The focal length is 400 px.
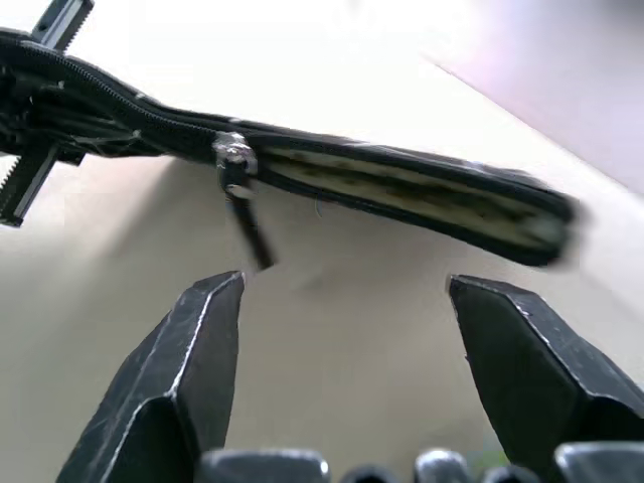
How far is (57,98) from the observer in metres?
0.168

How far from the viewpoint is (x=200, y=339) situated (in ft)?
0.218

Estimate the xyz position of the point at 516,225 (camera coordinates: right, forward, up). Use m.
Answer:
(0.059, 0.116, 0.005)

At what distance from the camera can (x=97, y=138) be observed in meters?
0.183

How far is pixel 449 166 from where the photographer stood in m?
0.114

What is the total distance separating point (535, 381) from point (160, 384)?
0.061 metres

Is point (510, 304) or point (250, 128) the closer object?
point (510, 304)

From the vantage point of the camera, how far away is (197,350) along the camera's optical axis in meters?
0.065

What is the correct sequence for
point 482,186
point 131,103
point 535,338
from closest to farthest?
point 535,338
point 482,186
point 131,103

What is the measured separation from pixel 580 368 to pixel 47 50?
0.196 meters

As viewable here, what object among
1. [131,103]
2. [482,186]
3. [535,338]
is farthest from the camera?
[131,103]

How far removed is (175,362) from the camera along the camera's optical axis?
0.061 meters

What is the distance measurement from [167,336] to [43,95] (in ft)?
0.528

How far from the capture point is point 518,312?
7.2 centimetres

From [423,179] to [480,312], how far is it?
4.9 centimetres

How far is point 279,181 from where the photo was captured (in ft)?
0.477

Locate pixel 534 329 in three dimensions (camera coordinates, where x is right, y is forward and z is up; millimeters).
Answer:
(38, 68, -15)

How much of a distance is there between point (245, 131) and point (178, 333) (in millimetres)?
89

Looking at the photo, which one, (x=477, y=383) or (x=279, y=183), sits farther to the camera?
(x=279, y=183)

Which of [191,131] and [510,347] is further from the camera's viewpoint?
[191,131]

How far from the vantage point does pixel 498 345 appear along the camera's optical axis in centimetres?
7.8

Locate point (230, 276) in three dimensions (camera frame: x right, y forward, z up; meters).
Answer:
(-0.020, 0.090, -0.008)
